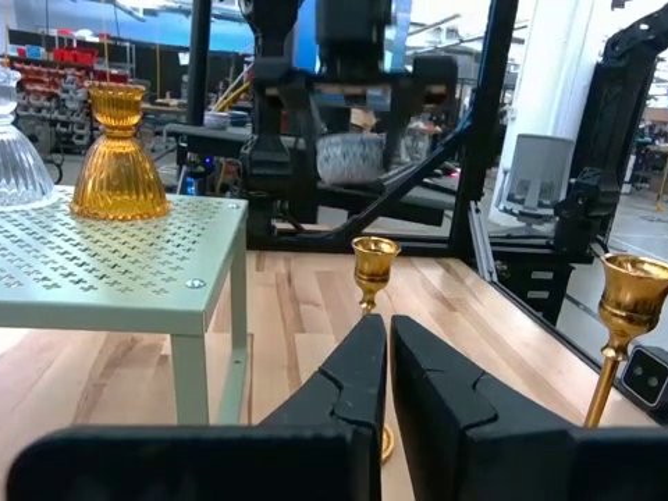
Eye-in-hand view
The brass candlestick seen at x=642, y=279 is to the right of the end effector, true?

yep

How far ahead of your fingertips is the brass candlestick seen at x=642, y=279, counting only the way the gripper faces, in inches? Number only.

3

